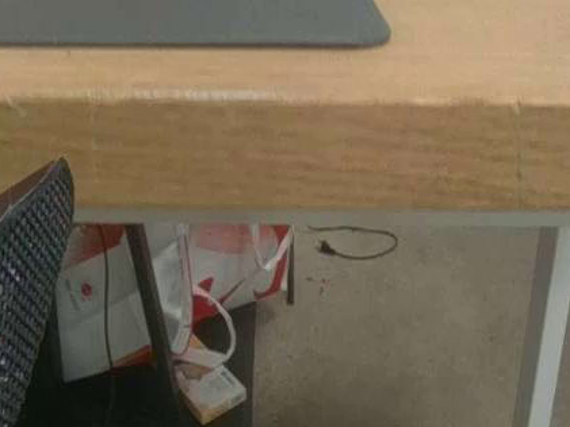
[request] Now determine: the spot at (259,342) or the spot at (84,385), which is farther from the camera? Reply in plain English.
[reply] The spot at (259,342) is further away.
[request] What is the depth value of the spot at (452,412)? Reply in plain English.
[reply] Looks like 4.4 feet.
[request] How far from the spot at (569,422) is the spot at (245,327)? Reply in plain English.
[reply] Approximately 2.2 feet.
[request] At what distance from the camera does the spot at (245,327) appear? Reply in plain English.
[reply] The camera is 4.5 feet from the spot at (245,327).
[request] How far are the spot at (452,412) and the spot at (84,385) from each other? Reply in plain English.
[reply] Straight line: 2.4 feet.
